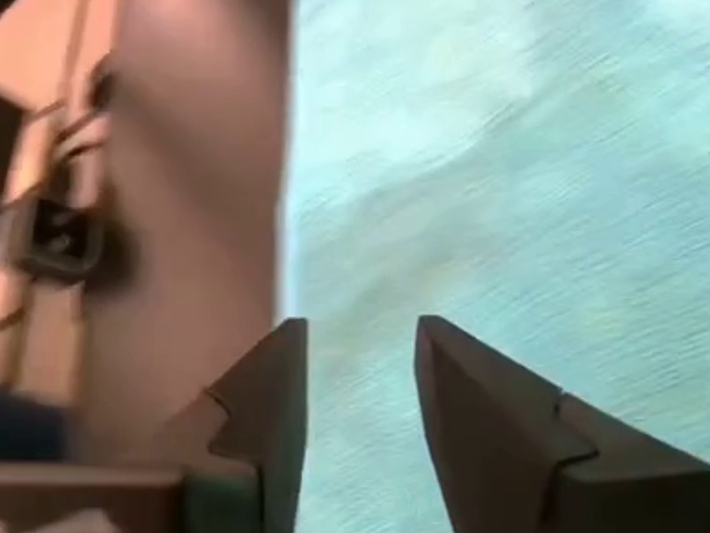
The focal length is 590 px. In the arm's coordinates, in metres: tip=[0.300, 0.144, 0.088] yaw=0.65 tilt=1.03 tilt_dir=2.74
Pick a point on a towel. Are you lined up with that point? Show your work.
Towel: at (593, 182)
Spot straight below the gripper: (541, 412)
Offset right in the image ≈ 0.029 m
Offset up in the image ≈ 0.067 m
Image right, in the arm's axes = (cos(yaw), sin(yaw)) = (cos(0.65), sin(0.65)) = (0.796, 0.605)
Image up, in the arm's axes = (-sin(yaw), cos(yaw)) = (-0.605, 0.796)
Move = offset right · image right + offset up · image up = 0.029 · (0.796, 0.605) + 0.067 · (-0.605, 0.796) = (-0.017, 0.071) m
New position = tip + move = (0.300, 0.144) + (-0.017, 0.071) = (0.283, 0.215) m
Distance to move = √((-0.017)² + 0.071²) = 0.073 m
Lined up (within 0.02 m)? 0.073 ≥ 0.02, so no
